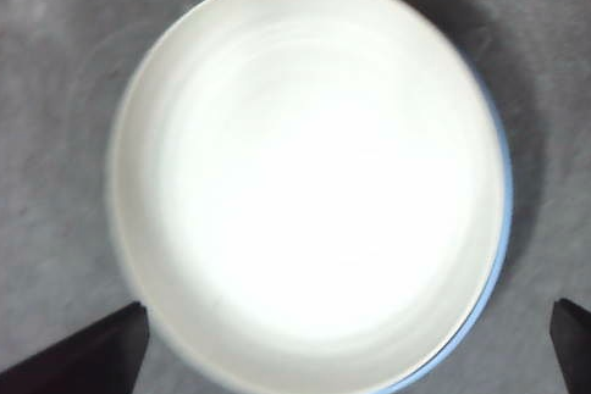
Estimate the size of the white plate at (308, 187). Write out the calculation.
Physical span ≈ 21.5 cm
Edges: (194, 9), (423, 371)
Apparent span = √((423 - 194)² + (371 - 9)²) = 428 px
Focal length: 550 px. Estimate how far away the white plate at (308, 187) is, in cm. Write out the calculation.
Distance from the camera = focal length · physical span / apparent span = 550 · 21.5 / 428 = 27.6 cm
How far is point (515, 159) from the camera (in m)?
0.257
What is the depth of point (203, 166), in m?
0.311
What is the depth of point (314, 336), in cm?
29.0
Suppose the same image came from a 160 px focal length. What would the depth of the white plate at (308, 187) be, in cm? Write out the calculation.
Distance from the camera = focal length · physical span / apparent span = 160 · 21.5 / 428 = 8.0 cm
